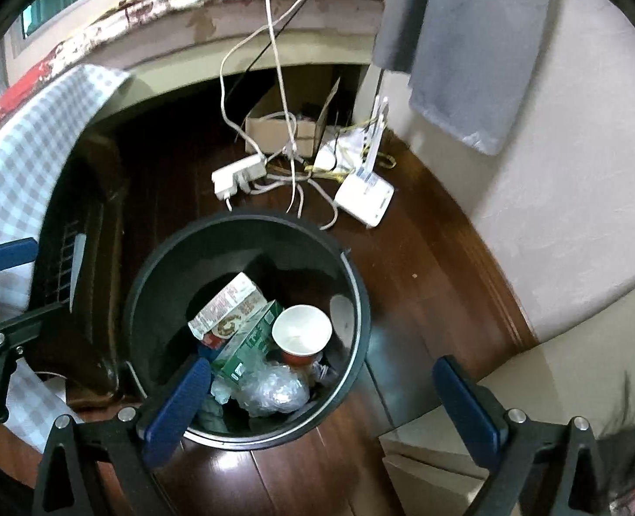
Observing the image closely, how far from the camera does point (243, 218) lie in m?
0.29

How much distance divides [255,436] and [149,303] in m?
0.18

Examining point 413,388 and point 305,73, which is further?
point 305,73

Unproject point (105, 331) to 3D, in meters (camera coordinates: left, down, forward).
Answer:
(0.365, 0.116, 0.340)

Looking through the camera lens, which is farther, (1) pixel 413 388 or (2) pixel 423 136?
(2) pixel 423 136

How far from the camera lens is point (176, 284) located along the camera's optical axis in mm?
292

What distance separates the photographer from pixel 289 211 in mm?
606

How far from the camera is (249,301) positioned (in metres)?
0.36

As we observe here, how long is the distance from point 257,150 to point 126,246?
40.4 cm

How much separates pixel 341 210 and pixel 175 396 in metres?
0.57

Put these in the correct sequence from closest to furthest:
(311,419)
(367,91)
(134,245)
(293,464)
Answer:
(311,419)
(293,464)
(134,245)
(367,91)

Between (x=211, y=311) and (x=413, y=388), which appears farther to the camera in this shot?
(x=413, y=388)

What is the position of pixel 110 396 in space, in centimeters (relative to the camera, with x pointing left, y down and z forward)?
(33.4, 21.1, 28.8)

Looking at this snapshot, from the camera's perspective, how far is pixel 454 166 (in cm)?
53.2

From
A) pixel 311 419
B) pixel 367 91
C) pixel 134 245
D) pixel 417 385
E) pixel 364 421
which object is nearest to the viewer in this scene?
pixel 311 419

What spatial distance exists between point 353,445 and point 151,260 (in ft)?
1.33

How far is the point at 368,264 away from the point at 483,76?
41.4cm

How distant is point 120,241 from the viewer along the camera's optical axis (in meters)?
0.45

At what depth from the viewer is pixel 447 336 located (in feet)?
1.55

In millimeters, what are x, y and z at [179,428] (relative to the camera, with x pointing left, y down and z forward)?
(50, 59, 72)

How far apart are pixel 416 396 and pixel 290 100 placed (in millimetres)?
878

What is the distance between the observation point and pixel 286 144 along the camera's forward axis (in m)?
0.63

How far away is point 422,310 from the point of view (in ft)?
1.64
